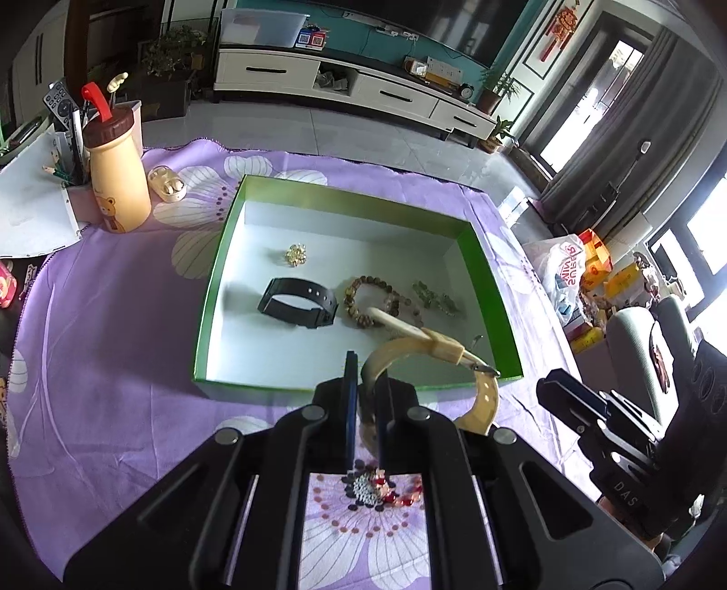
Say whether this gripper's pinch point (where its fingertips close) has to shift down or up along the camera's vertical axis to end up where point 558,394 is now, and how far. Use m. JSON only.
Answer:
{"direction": "down", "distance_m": 0.032}

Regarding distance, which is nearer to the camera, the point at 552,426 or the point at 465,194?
the point at 552,426

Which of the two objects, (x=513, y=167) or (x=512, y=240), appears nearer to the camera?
(x=512, y=240)

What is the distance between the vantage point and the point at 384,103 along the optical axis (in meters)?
1.54

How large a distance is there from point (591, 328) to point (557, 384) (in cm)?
125.2

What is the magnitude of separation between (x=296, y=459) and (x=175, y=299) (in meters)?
0.24

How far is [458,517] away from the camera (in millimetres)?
40

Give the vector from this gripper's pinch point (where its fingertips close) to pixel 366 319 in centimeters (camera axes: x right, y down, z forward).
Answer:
(0.4, -0.3, 15.2)

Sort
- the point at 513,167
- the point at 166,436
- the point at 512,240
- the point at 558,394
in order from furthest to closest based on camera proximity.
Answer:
1. the point at 513,167
2. the point at 512,240
3. the point at 166,436
4. the point at 558,394

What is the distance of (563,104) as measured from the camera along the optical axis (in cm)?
179.4

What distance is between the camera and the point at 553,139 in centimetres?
208.8

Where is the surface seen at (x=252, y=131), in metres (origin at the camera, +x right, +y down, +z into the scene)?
(-0.564, -0.796, 1.185)

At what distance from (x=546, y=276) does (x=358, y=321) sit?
1012 mm

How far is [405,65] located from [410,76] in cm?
17.5

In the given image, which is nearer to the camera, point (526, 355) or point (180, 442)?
point (180, 442)

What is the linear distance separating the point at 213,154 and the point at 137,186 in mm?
162

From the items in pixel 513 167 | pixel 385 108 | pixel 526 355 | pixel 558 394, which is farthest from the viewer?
pixel 513 167

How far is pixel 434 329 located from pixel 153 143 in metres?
1.48

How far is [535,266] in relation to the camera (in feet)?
3.34

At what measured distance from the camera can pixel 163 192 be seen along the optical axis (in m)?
0.27

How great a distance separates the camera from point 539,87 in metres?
1.69

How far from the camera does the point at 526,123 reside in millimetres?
2080

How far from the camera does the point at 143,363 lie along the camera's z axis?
18.5 centimetres

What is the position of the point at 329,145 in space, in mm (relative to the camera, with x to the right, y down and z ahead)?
(-178, -742, 1312)

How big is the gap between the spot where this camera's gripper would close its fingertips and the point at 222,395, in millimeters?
122

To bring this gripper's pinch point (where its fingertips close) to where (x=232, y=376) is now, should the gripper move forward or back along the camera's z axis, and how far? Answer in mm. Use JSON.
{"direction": "forward", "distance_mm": 83}

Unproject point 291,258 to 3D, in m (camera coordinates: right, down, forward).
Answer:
(-0.077, -0.031, 0.289)
